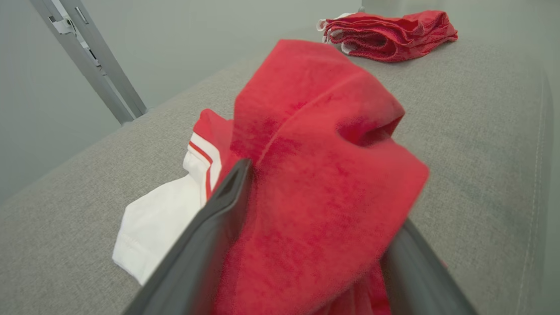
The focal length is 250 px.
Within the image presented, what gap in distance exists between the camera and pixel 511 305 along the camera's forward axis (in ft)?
0.453

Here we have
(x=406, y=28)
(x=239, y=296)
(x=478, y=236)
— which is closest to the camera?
(x=239, y=296)

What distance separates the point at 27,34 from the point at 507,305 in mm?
774

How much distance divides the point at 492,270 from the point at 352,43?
326mm

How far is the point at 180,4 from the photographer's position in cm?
63.0

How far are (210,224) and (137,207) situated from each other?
15.5cm

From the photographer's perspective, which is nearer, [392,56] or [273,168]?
[273,168]

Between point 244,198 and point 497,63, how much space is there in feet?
1.315

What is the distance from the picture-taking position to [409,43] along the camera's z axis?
0.970 feet

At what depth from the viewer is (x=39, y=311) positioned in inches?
6.55

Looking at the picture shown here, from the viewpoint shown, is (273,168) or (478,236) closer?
(273,168)

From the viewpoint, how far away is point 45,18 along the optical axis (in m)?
0.470

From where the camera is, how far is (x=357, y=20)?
33.2cm

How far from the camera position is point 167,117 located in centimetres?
34.1

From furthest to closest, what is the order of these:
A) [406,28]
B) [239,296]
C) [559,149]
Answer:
1. [406,28]
2. [559,149]
3. [239,296]

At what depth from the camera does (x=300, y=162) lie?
0.083 m

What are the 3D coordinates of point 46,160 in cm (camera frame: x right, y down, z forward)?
(-51.6, 0.7, 54.7)

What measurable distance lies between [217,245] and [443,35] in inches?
16.42

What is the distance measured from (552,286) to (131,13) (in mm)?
802

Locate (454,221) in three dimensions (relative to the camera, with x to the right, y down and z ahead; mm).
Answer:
(127, 47, 171)

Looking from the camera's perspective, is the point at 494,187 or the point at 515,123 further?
the point at 515,123

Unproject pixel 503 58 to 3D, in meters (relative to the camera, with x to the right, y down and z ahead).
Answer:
(0.311, -0.139, 0.312)

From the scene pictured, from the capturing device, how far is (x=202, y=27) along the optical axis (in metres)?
0.689
